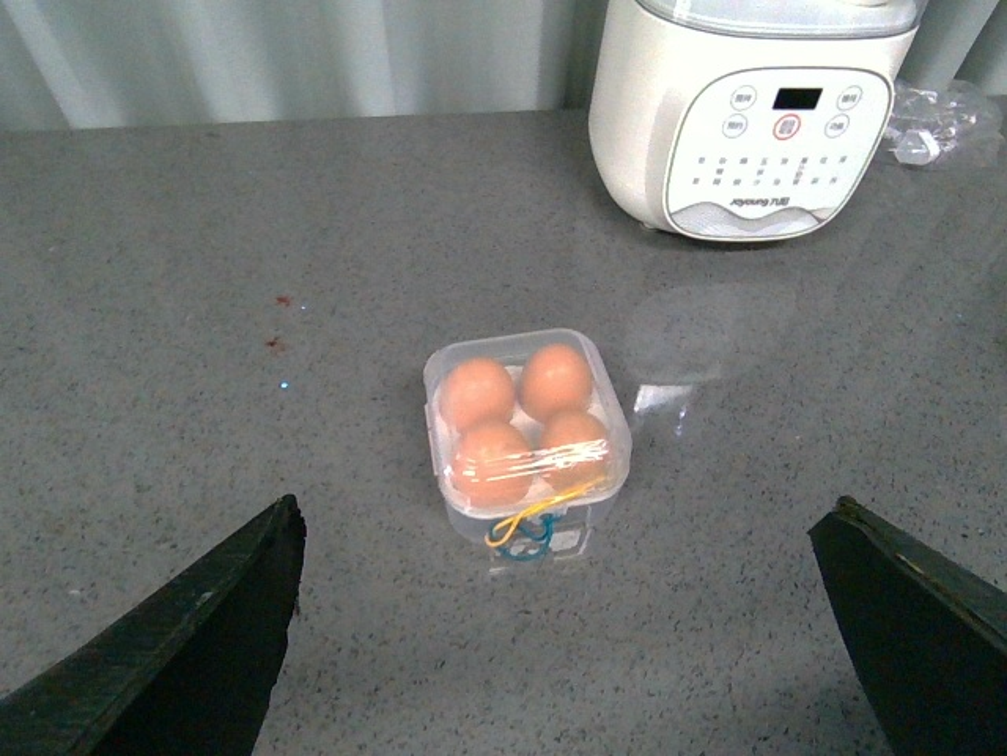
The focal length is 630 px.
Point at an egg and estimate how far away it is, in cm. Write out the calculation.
Pixel: (557, 381)
Opposite edges: (520, 390), (590, 371)
Size in the image = √((590 - 520)² + (390 - 371)²) = 73 px
Physical size ≈ 3.9 cm
Distance = focal length × physical size / size in the image = 630 × 3.9 / 73 = 33.7 cm
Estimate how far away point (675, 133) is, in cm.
43.5
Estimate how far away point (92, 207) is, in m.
0.549
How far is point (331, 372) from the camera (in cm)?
41.9
